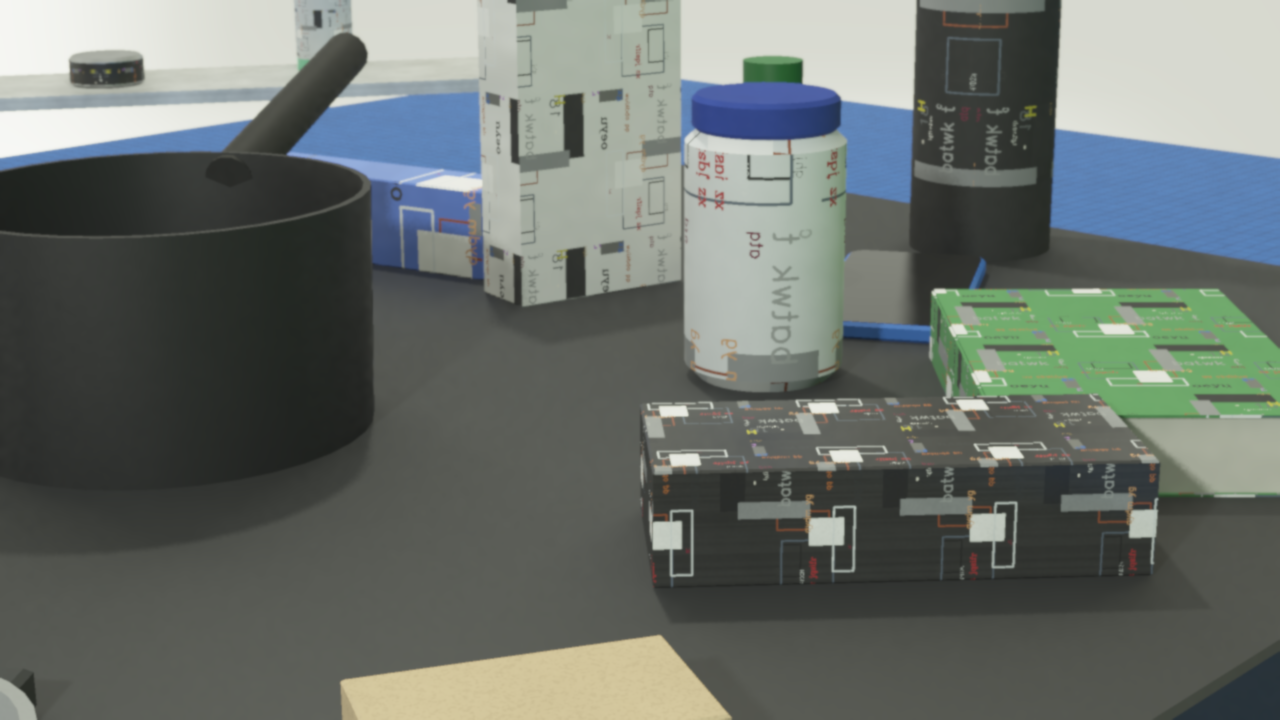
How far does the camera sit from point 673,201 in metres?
1.049

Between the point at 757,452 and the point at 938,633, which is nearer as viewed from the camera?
the point at 938,633

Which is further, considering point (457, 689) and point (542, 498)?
point (542, 498)

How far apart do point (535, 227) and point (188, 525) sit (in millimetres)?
323

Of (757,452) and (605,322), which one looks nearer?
(757,452)

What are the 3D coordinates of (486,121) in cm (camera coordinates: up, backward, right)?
(11.6, -101.3, -7.5)

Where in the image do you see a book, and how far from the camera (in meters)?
[1137, 365], 0.802 meters

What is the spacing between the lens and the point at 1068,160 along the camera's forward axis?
535.5 cm

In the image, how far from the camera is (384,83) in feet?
7.951

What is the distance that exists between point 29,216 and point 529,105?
24.3cm

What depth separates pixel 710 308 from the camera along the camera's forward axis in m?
0.870

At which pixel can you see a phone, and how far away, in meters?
(900, 291), 1.007 meters

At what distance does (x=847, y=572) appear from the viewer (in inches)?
26.42

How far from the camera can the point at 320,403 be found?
0.791 metres

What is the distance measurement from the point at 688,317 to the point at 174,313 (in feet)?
0.768

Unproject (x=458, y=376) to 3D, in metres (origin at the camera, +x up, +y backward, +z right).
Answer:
(-0.007, -0.901, -0.078)

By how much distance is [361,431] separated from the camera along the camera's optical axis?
823 millimetres

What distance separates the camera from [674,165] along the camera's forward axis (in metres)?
1.044

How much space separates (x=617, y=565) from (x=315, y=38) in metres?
1.896
